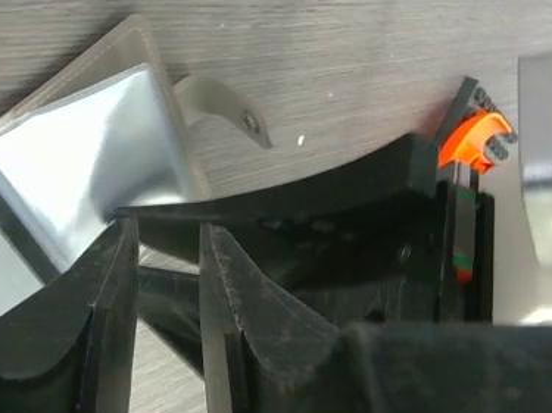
Distance from camera to point column 303, row 53: does it exceed 20 in?
Answer:
No.
From this vantage point, how far off is point column 436, row 109? Roughly is fine.
Answer:
18 in.
Can you tell if point column 370, row 285 is more than 2.9 in away from the camera?
Answer:
Yes.
Distance of point column 303, row 53 relative to point column 162, row 303? Roughly is fine.
Answer:
6 in.
